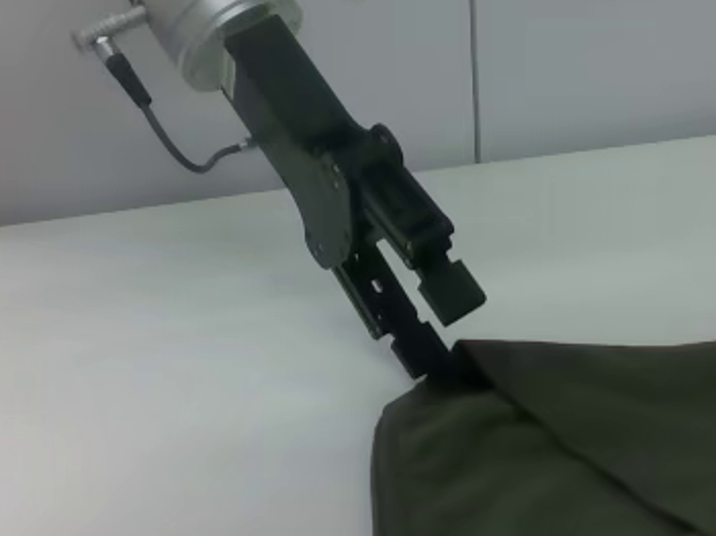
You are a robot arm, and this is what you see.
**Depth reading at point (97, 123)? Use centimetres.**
78.6

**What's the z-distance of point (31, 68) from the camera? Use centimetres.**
76.2

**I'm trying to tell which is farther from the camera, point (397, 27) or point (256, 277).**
point (397, 27)

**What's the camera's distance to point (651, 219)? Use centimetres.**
71.0

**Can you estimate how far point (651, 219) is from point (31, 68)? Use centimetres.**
38.4

